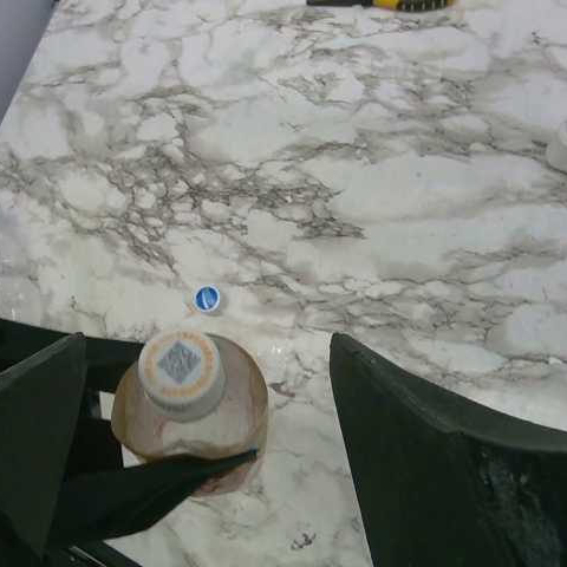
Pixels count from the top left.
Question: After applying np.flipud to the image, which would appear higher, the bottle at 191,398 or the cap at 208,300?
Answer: the bottle

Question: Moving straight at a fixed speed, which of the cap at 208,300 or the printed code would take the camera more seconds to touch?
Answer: the cap

